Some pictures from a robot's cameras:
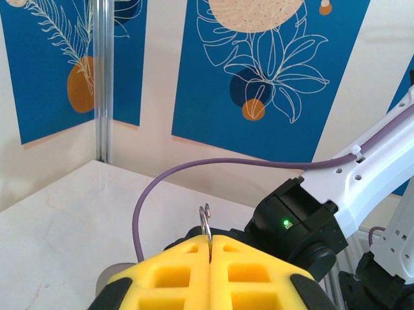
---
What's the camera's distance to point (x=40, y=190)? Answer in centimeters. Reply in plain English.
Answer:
About 64.0 centimetres.
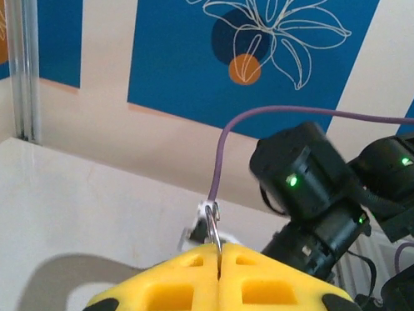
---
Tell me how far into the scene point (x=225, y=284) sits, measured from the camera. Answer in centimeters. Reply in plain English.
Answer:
I'd say 6.9 centimetres.
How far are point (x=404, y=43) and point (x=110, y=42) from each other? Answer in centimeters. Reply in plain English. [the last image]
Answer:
Looks like 54.8 centimetres.
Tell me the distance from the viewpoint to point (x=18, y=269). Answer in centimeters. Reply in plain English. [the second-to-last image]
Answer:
Somewhere near 44.0 centimetres.
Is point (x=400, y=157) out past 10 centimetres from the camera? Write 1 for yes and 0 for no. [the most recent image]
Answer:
1
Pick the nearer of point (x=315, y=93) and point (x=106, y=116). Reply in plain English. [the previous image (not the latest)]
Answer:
Point (x=315, y=93), I think.
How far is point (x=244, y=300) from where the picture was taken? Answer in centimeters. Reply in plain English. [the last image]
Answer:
Point (x=244, y=300) sits about 6.9 centimetres away.
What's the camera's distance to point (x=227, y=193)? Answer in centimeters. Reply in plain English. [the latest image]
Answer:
About 75.5 centimetres from the camera.
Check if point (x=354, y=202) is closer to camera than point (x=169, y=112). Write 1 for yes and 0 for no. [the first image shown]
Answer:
1
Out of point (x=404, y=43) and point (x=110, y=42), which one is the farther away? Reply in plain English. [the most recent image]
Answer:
Point (x=110, y=42).
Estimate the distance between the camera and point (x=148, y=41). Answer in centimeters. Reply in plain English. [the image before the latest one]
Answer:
The camera is 70.9 centimetres from point (x=148, y=41).
